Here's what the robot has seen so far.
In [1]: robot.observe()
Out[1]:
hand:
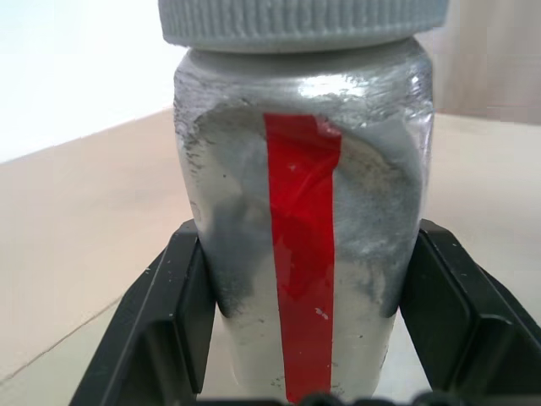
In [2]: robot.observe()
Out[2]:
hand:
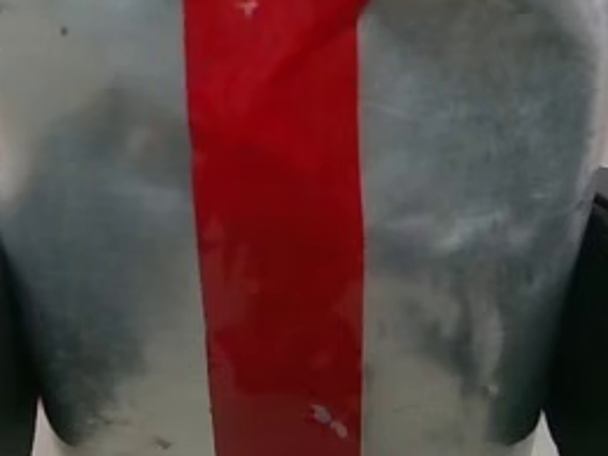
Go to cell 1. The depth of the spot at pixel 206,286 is 78 millimeters.
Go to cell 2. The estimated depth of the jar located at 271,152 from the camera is 61 millimeters.
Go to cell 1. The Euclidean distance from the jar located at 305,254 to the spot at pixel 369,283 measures 17 millimeters.
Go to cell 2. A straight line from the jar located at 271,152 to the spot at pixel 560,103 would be 20 millimeters long.
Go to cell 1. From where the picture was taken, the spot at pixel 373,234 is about 63 millimeters away.
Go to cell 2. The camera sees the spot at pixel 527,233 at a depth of 70 millimeters.
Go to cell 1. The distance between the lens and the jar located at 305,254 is 63 millimeters.
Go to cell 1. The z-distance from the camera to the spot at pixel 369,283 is 70 millimeters.
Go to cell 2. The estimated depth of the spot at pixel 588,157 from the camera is 71 millimeters.
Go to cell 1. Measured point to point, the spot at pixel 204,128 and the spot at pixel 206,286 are 38 millimeters apart.
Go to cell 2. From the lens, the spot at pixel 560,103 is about 65 millimeters away.
